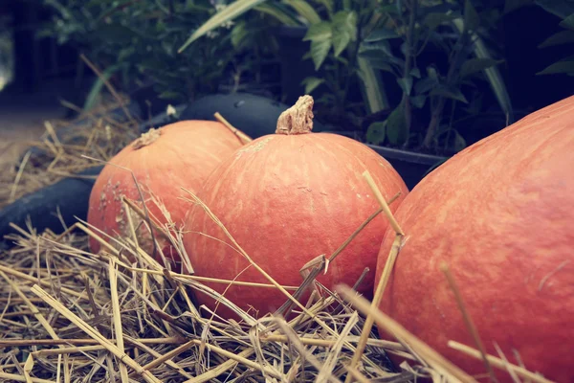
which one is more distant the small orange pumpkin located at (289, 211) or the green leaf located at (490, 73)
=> the green leaf
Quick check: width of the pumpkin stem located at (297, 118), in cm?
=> approximately 4 centimeters
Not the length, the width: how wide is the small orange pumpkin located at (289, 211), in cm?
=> approximately 25 centimeters
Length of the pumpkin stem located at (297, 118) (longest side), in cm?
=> approximately 6 centimeters
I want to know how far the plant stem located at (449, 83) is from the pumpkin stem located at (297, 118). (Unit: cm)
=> approximately 25 centimeters
